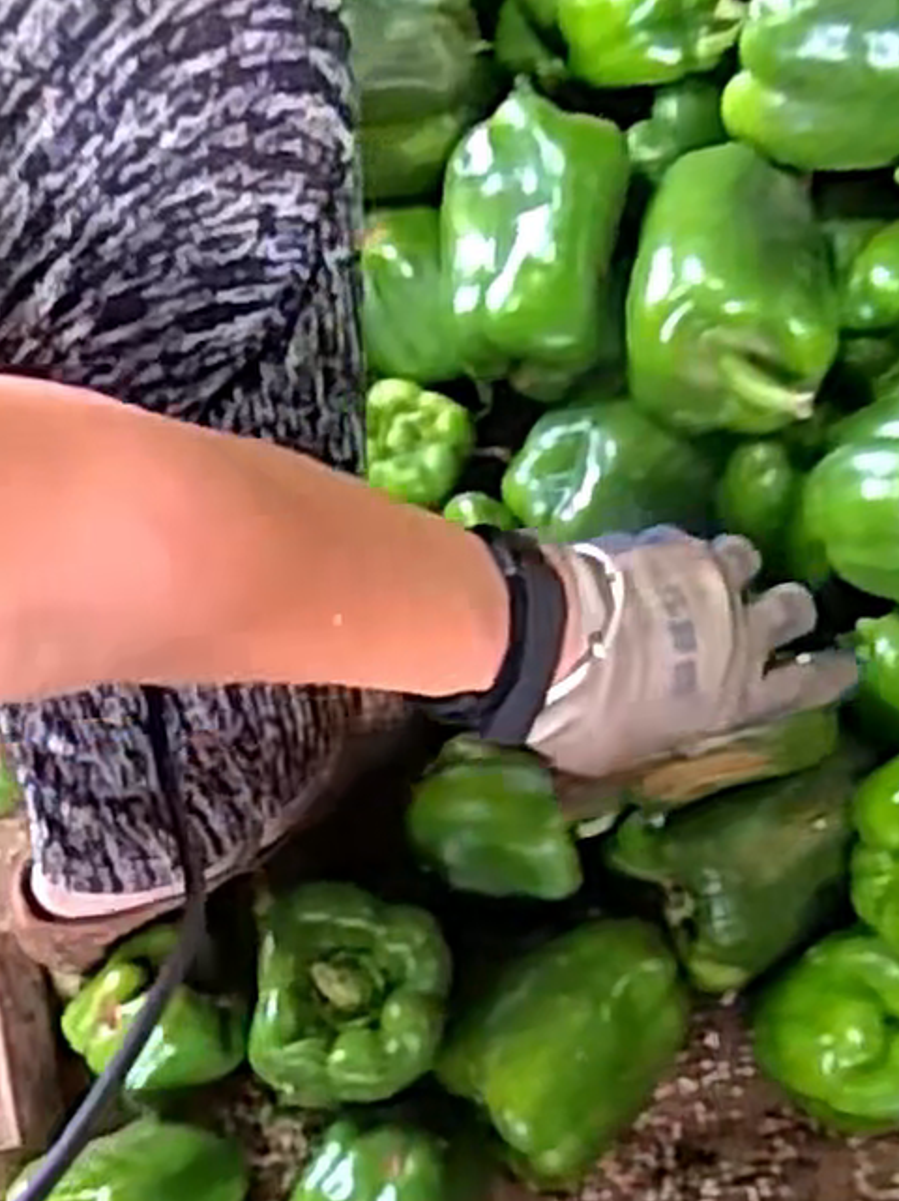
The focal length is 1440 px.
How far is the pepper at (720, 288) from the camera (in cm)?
63.6
